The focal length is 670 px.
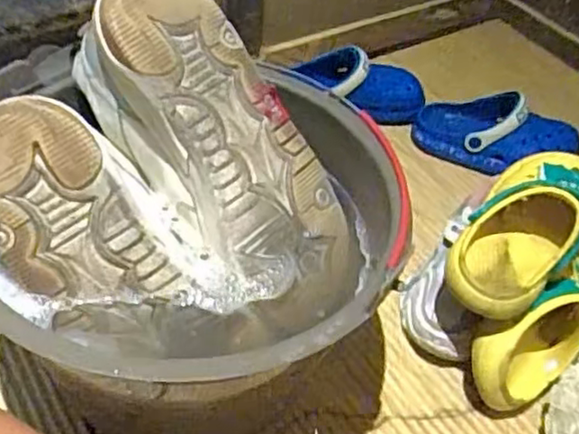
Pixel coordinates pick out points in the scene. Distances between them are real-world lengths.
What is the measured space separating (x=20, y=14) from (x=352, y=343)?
45.8 centimetres

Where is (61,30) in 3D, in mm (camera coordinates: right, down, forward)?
(-227, -186, 670)

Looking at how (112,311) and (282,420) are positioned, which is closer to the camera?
(112,311)

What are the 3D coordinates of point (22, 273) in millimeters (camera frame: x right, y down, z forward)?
(-158, 33, 398)

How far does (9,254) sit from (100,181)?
69mm

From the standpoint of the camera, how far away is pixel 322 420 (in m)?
0.498

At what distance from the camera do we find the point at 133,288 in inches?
16.08

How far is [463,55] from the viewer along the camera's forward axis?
85.1cm

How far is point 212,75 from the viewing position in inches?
16.79

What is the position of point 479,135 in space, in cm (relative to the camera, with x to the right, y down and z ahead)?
(19.2, -8.2, 67.6)

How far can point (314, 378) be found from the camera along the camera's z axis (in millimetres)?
520

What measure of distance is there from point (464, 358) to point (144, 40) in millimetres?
338

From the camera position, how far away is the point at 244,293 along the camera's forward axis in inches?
16.36

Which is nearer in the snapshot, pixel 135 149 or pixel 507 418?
pixel 135 149

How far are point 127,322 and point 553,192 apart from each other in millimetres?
305

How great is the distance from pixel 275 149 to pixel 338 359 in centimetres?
18.7

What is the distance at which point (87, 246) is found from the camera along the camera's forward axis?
400 mm

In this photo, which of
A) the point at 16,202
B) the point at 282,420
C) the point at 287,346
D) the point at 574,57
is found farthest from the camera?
the point at 574,57

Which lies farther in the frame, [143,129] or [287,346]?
[143,129]

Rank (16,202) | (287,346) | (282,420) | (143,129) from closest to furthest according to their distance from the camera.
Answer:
(287,346), (16,202), (143,129), (282,420)

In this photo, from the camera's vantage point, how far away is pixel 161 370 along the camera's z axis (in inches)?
12.79

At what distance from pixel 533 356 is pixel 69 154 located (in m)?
0.379

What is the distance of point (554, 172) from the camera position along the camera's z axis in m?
0.521
